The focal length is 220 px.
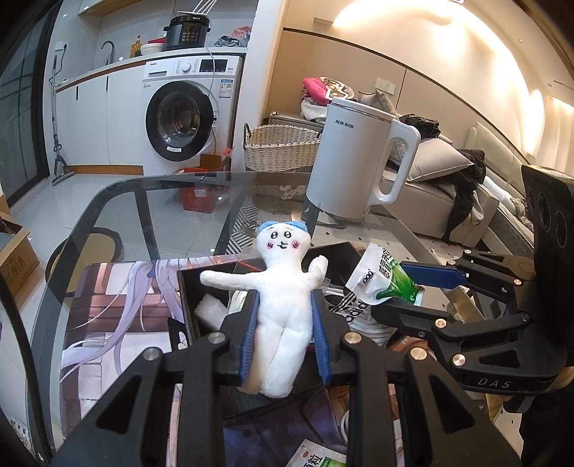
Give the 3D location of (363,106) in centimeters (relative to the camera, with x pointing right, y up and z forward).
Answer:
(13.1, 22.2, 30.8)

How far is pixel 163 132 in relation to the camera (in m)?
1.073

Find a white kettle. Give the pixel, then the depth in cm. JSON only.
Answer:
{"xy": [354, 157], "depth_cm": 36.7}

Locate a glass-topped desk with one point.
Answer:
[151, 200]

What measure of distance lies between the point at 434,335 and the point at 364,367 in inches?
2.63

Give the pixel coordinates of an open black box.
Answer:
(186, 287)

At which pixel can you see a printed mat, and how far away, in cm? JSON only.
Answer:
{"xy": [118, 305], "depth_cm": 19.0}

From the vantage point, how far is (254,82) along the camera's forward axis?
98.0 centimetres

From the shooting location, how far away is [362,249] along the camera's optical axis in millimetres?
359

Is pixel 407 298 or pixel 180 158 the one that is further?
pixel 180 158

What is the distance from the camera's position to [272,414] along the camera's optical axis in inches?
5.75

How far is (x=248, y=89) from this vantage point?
1004 millimetres

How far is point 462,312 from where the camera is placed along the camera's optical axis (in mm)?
279

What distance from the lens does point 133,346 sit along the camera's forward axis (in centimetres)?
16.2

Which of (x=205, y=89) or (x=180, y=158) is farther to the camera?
(x=180, y=158)

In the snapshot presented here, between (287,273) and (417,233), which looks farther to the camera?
(417,233)

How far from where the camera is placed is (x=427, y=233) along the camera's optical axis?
1.283 meters

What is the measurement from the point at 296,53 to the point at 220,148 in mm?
992

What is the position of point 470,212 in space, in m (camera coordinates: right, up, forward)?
(1.315, 0.184, 1.152)

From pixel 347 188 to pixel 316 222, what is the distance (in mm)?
89

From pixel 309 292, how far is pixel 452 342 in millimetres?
88
